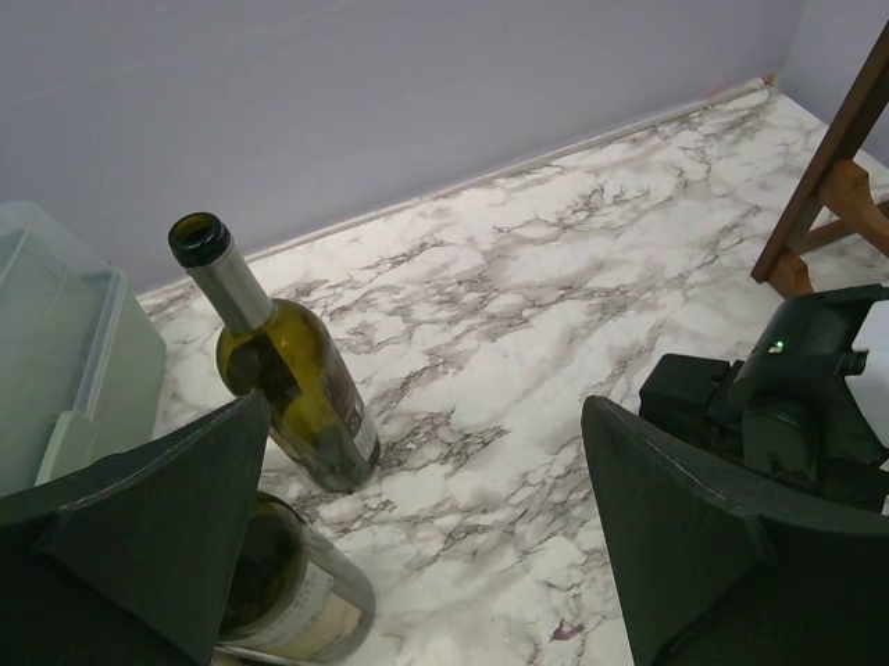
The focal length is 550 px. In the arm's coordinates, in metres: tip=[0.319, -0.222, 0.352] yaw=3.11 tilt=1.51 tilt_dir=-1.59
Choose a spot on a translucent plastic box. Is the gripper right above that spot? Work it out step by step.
Translucent plastic box: pixel (81, 350)
Where the gripper would land: (476, 621)
Offset right in the picture ≈ -0.317 m
Offset up in the picture ≈ 0.184 m
Picture right, in the arm's axes = (cos(yaw), sin(yaw)) = (cos(3.11), sin(3.11)) = (-1.000, 0.032)
Picture up, in the arm's axes = (-sin(yaw), cos(yaw)) = (-0.032, -1.000)
Move = offset right × picture right + offset up × picture up = -0.317 × (-1.000, 0.032) + 0.184 × (-0.032, -1.000) = (0.311, -0.194) m
New position = tip + move = (0.319, -0.222) + (0.311, -0.194) = (0.630, -0.416) m
Length of the move = √(0.311² + (-0.194)²) = 0.367 m
Lined up (within 0.02 m)? 0.367 ≥ 0.02, so no
